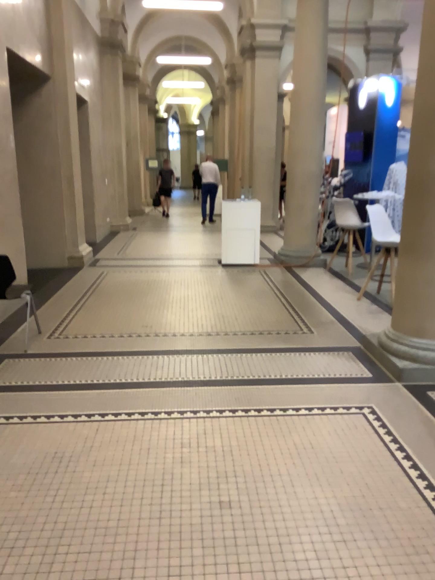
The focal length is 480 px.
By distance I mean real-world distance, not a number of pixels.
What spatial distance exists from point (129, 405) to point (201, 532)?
1161mm

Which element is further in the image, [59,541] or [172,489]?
[172,489]

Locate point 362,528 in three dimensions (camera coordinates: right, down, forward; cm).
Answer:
(60, 101, 198)

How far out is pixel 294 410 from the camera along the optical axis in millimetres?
2936

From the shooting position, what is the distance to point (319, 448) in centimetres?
253

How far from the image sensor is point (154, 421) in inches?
110

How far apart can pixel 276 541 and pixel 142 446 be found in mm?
903

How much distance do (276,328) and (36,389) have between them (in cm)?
212

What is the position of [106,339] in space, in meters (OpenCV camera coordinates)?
(-0.93, 0.47, 4.04)

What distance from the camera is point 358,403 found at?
3002mm

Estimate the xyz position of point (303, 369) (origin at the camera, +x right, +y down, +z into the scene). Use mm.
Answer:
(638, 628, 3506)

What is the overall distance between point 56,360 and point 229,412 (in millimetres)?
1493

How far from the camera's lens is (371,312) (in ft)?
15.5

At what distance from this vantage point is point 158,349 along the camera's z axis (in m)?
3.86

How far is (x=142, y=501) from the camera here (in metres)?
2.12

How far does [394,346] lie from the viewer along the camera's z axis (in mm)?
3490

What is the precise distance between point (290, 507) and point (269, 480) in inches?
7.7

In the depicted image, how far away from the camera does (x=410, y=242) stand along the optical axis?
334cm

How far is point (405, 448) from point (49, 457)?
1.84 meters
